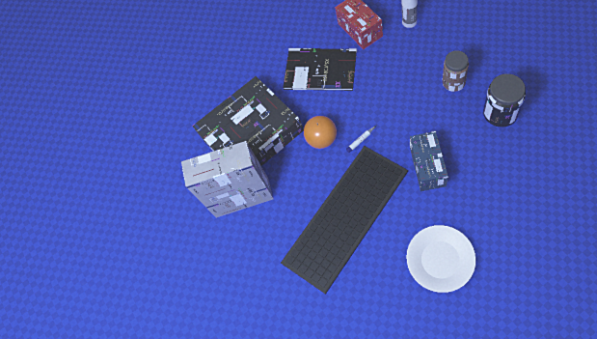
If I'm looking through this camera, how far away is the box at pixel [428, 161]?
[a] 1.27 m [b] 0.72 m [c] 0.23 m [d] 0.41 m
a

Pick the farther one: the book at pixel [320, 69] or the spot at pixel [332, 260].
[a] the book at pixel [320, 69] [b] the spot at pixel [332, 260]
a

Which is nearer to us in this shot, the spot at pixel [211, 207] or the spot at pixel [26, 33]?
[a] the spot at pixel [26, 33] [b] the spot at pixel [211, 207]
b

